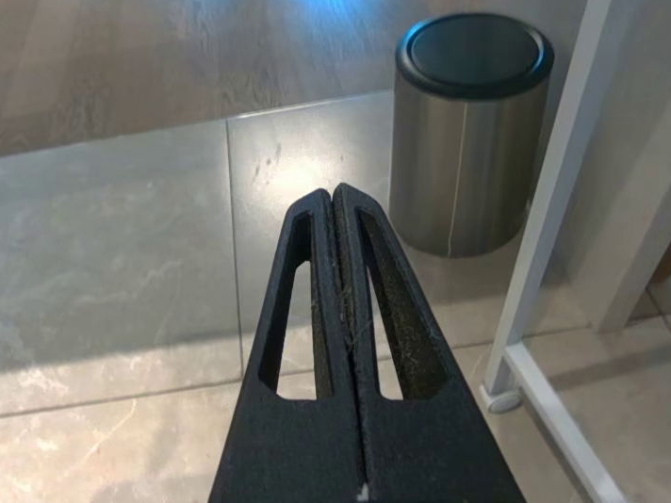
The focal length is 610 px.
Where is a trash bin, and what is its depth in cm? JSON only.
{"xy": [472, 56], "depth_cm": 79.6}
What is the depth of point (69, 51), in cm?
147.1
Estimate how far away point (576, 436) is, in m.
0.595
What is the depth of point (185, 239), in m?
1.029
